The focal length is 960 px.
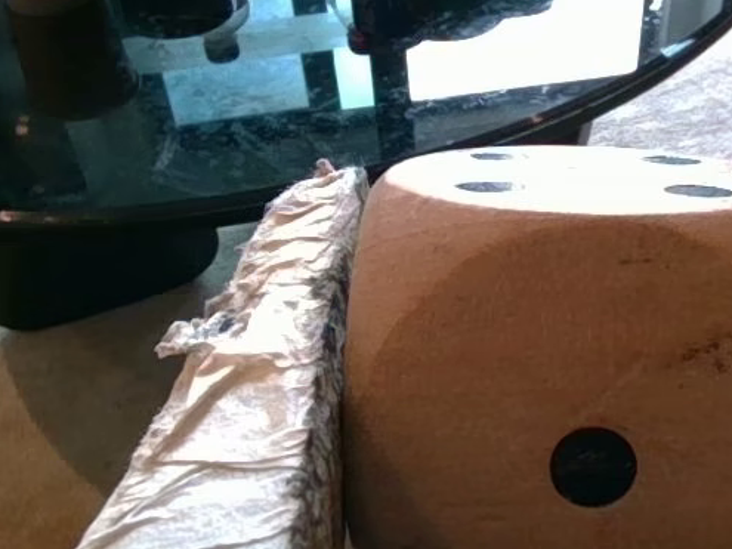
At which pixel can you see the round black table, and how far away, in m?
[494,83], 0.549 m

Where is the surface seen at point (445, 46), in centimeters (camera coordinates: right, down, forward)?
(5.0, -14.0, 58.3)

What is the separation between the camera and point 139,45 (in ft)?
2.015

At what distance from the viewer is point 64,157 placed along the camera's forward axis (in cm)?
53.1

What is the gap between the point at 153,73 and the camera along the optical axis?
589mm

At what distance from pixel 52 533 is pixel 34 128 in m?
0.468

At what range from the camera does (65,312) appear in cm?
107.4

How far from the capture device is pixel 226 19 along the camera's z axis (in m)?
0.629

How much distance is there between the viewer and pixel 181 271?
109.9cm

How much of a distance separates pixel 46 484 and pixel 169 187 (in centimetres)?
52.8

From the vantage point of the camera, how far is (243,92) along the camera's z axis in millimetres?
565

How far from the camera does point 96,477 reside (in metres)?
0.930

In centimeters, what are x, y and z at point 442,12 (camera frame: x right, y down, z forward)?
(5.0, -16.9, 61.5)

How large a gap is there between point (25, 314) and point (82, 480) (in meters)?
0.219
